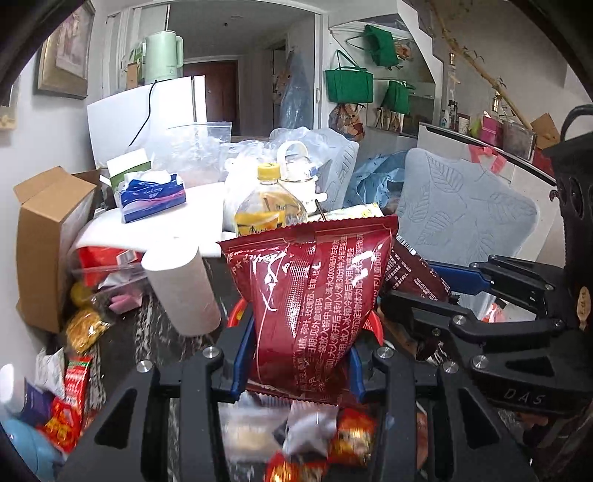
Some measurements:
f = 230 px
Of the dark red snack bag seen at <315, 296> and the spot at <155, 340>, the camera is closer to the dark red snack bag seen at <315, 296>.
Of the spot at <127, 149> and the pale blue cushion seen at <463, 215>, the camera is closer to the pale blue cushion seen at <463, 215>.
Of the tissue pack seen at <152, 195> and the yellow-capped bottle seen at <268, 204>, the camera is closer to the yellow-capped bottle.
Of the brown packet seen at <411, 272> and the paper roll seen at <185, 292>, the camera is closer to the brown packet.
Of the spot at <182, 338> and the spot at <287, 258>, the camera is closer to the spot at <287, 258>.
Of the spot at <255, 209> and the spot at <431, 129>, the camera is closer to the spot at <255, 209>.
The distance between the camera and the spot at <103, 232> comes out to 30 centimetres.
